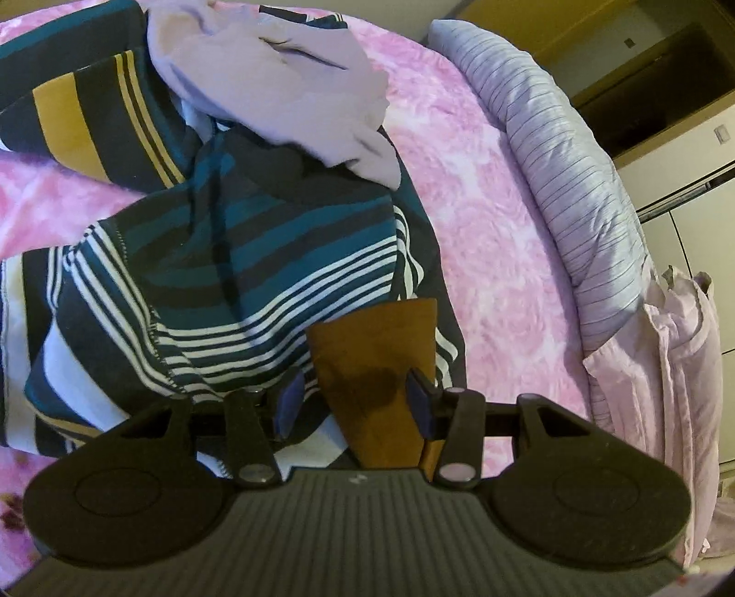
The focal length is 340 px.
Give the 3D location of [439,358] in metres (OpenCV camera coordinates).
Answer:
(0.057, 0.048, 0.237)

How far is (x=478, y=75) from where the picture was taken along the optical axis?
1.651 feet

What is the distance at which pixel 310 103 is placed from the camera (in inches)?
7.99

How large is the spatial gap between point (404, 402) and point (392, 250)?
99mm

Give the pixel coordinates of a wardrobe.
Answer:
(680,152)

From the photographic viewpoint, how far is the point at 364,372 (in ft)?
0.543

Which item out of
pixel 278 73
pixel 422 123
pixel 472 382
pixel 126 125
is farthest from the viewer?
pixel 422 123

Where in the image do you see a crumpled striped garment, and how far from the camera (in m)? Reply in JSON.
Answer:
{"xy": [221, 276], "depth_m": 0.166}

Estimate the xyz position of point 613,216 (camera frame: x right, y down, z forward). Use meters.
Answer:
(0.413, -0.122, 0.436)

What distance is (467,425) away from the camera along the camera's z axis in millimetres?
79

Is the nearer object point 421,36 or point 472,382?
point 472,382

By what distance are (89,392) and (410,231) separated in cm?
23.1

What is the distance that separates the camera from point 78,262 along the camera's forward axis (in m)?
0.116

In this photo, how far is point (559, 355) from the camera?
453 millimetres

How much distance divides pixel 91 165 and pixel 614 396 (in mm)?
687

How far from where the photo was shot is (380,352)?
0.174m

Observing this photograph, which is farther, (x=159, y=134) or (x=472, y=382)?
(x=472, y=382)

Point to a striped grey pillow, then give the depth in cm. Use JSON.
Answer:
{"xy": [565, 166], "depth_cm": 45.1}

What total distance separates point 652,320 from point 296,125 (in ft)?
1.799

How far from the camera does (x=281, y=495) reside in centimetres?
5.4

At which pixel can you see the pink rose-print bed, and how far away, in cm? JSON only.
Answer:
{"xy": [483, 221], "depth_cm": 42.6}
